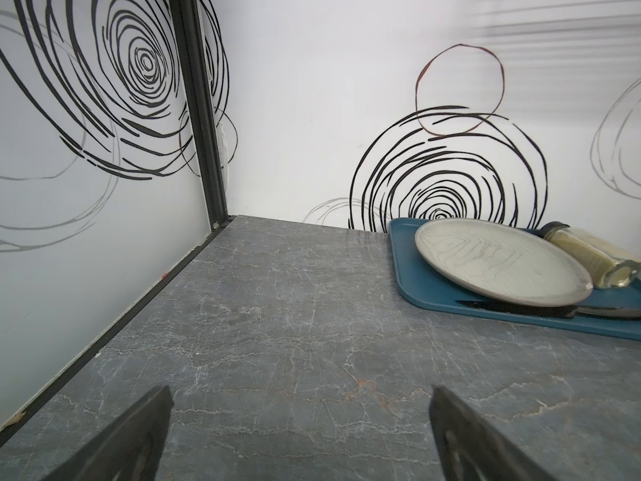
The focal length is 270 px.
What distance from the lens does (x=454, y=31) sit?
1.292ft

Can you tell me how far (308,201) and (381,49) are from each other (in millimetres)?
258

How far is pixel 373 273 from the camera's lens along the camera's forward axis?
383 millimetres

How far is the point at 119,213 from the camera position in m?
0.334

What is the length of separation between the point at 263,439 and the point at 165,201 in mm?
357

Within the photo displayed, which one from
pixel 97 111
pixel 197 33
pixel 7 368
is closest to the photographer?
pixel 7 368

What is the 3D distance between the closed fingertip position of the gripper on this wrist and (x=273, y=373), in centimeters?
17.2

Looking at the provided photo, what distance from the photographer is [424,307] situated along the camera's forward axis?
0.325 meters

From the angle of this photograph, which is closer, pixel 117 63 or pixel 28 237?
pixel 28 237

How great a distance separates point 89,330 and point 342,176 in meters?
0.433

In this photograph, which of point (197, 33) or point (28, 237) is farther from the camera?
point (197, 33)

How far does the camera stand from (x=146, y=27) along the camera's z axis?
13.87 inches

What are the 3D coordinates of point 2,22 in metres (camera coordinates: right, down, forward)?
(-0.273, -0.175, 0.211)

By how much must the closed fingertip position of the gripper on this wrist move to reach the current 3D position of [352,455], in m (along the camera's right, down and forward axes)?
(0.030, 0.097, 0.105)

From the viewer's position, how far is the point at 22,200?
0.234 meters

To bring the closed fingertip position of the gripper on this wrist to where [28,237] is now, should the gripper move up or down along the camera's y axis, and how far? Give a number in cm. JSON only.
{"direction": "up", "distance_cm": 5.4}

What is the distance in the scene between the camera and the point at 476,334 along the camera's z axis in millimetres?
303

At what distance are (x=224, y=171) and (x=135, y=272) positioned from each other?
25.9 cm

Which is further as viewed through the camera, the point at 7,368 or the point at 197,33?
the point at 197,33

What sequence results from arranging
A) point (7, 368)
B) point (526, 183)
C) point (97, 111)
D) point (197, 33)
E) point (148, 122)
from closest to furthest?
1. point (7, 368)
2. point (97, 111)
3. point (148, 122)
4. point (197, 33)
5. point (526, 183)

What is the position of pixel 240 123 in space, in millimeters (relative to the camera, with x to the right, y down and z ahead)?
(-154, -208, 503)

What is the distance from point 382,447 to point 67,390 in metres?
0.273

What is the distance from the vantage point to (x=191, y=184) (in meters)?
0.473

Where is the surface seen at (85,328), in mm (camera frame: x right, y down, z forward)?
(-278, 97, 296)

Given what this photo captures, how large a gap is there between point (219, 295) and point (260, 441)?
0.173 m

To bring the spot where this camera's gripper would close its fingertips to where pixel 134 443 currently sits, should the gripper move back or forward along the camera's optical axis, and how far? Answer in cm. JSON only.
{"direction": "back", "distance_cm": 2.5}

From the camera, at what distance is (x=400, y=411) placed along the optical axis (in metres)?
0.229
